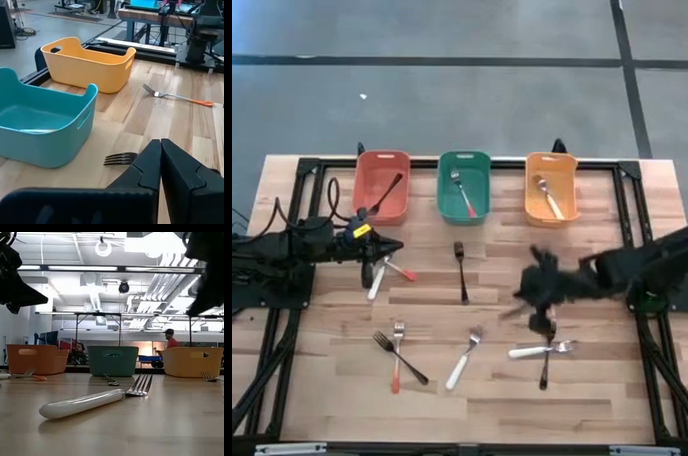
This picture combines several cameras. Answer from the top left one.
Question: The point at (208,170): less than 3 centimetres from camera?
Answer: No.

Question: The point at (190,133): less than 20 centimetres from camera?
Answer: No.

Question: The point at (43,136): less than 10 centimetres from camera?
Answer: No.

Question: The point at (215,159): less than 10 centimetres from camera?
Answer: No.

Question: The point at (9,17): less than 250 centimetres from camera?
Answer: No.

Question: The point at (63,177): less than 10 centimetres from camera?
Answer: No.

